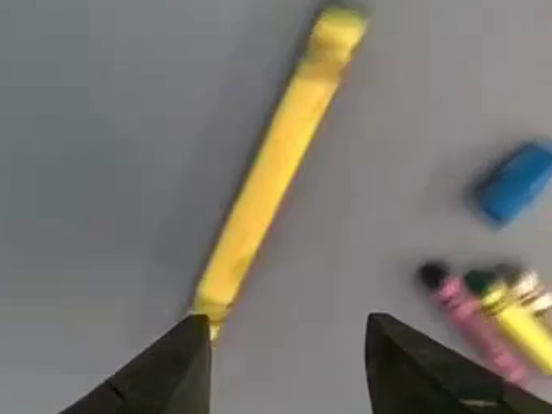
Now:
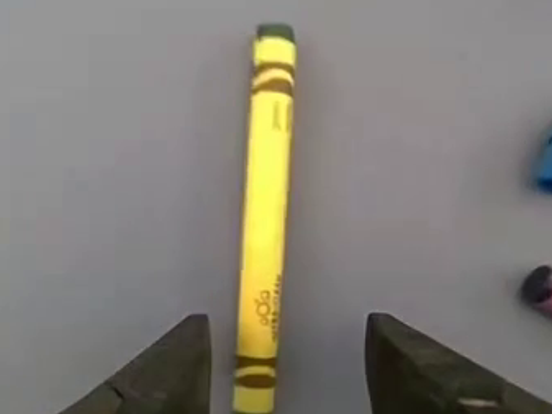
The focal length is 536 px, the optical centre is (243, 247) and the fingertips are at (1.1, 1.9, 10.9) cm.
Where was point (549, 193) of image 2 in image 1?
[475, 215]
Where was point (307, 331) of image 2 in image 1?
[258, 284]
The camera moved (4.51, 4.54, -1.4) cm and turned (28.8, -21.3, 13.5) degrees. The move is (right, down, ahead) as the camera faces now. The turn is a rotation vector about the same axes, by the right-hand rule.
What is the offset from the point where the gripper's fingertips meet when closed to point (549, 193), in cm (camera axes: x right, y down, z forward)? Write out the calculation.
Match in image 1: (475, 215)
Lens distortion: small
Corrected for the turn = (475, 215) rotated by (-28.8, 21.3, -13.5) degrees = (831, 426)
Parallax in x = 831 - 549 = 282 px
Pixels from centre = 831 - 243 = 588 px
Depth = (focal length * move right - pixels from centre * move ahead) / parallax = (536 * 4.51 - 588 * (-1.4)) / 282 = (2417.36 - (-823.2)) / 282 = 3240.56 / 282 = 11.5 cm
Right of the camera = (x - centre x) * depth / focal length = (549 - 243) * 11.5 / 536 = 6.6 cm
Down from the camera = (y - centre y) * depth / focal length = (193 - 247) * 11.5 / 536 = -1.2 cm
Offset = (right, down, depth) - fingertips = (6.6, -1.2, 11.5) - (1.1, 1.9, 10.9) = (5.5, -3.1, 0.6) cm
If I closed now, would that point be between the fingertips? no
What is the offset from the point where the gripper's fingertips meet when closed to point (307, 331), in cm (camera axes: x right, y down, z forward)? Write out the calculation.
Match in image 1: (258, 284)
Lens distortion: small
Corrected for the turn = (258, 284) rotated by (-28.8, 21.3, -13.5) degrees = (547, 578)
Parallax in y = 578 - 331 = 247 px
Pixels from centre = 578 - 247 = 331 px
Depth = (focal length * move down - pixels from centre * move ahead) / parallax = (536 * 4.54 - 331 * (-1.4)) / 247 = (2433.44 - (-463.4)) / 247 = 2896.84 / 247 = 11.7 cm
Right of the camera = (x - centre x) * depth / focal length = (307 - 243) * 11.7 / 536 = 1.4 cm
Down from the camera = (y - centre y) * depth / focal length = (331 - 247) * 11.7 / 536 = 1.8 cm
Offset = (right, down, depth) - fingertips = (1.4, 1.8, 11.7) - (1.1, 1.9, 10.9) = (0.3, -0.1, 0.8) cm
If I closed now, would that point be between the fingertips? maybe
